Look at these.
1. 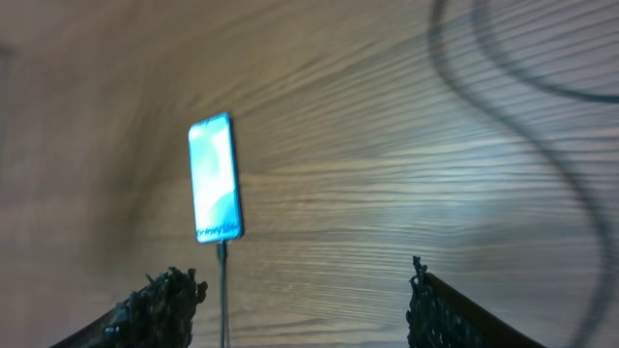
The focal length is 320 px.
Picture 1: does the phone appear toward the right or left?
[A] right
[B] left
[B]
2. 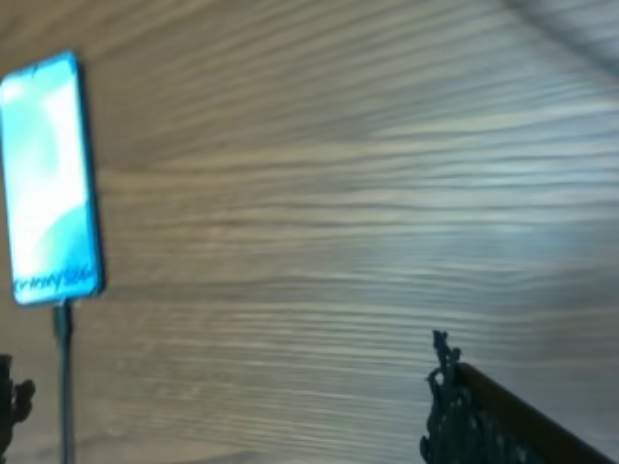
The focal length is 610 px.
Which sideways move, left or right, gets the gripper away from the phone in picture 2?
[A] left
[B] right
[B]
